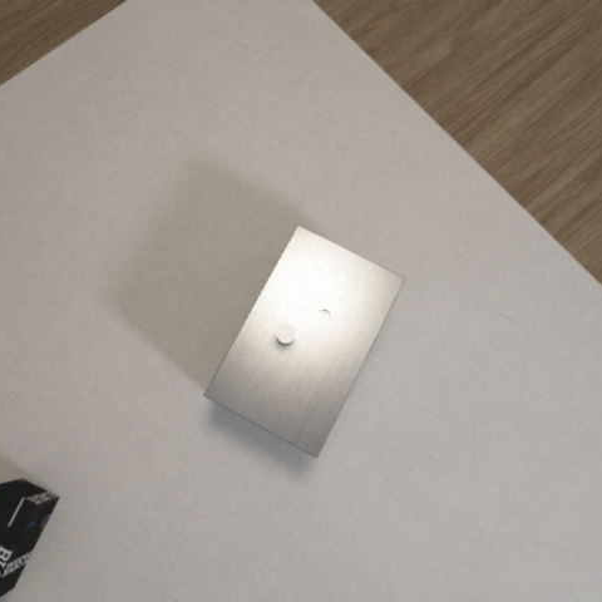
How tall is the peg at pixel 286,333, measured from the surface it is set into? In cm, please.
around 1 cm
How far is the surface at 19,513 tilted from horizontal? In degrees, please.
around 0°
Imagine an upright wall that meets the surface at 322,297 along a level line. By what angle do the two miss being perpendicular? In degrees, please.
around 0°
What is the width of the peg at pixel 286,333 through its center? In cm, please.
around 1 cm
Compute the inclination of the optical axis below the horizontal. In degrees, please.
around 77°
